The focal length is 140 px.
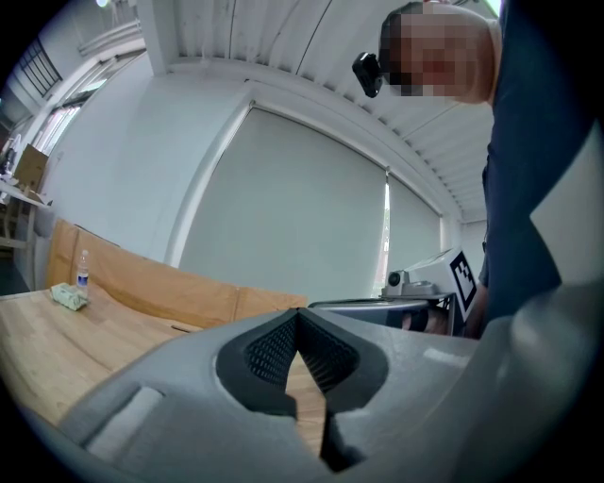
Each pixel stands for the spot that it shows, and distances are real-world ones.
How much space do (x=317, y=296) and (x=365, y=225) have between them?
84.1 centimetres

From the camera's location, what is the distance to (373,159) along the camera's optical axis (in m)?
1.53

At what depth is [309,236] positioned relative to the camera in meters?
1.14

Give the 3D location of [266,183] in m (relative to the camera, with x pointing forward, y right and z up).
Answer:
(1.060, -0.276, 0.450)

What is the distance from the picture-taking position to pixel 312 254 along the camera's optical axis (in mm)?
1128

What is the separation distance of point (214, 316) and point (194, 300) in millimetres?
137

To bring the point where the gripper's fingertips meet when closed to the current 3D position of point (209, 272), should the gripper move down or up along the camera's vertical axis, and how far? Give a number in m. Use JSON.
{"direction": "down", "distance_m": 0.160}

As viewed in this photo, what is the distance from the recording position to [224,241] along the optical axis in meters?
0.91

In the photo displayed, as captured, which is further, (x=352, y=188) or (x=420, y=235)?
(x=420, y=235)

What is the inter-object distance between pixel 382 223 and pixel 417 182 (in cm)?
112.0

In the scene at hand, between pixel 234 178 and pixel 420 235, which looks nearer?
pixel 234 178

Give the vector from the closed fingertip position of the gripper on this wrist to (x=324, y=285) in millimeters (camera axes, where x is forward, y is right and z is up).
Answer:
(1023, 177, -318)

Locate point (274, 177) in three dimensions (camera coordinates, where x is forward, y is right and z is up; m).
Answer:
(1.087, -0.223, 0.509)

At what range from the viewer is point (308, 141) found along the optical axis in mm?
1256

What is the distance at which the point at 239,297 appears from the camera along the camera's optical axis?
71.4cm

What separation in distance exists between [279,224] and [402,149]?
6.229 ft

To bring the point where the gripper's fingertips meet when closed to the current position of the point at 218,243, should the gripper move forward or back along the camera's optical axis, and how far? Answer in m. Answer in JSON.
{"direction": "forward", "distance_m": 0.781}

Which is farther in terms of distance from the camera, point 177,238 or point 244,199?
point 244,199

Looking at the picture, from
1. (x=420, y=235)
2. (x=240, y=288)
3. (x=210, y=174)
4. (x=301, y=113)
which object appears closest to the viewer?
(x=240, y=288)

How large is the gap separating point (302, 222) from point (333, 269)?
477 mm

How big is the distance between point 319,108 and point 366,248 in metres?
1.53

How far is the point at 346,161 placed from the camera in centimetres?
139.9

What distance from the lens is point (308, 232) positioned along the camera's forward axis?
1.14m

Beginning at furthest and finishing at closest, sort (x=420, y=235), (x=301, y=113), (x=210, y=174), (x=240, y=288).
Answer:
(x=420, y=235) → (x=301, y=113) → (x=210, y=174) → (x=240, y=288)

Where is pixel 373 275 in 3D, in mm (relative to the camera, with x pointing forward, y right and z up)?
(1333, 726, -361)

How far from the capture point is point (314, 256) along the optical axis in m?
1.13

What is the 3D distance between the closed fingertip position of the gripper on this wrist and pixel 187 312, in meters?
0.86
